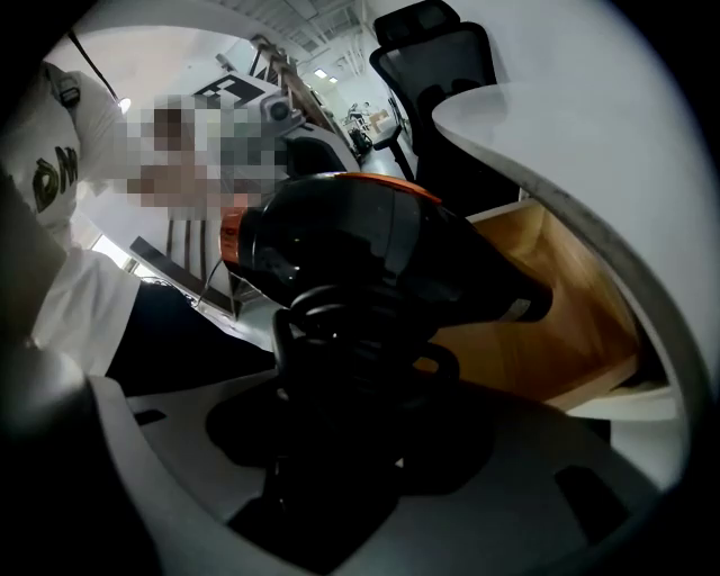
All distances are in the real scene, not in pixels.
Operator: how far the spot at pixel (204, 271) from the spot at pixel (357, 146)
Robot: about 10.8 feet
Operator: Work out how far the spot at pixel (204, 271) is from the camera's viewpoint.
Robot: about 5.2 feet
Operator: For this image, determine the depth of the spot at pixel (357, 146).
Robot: about 9.0 feet
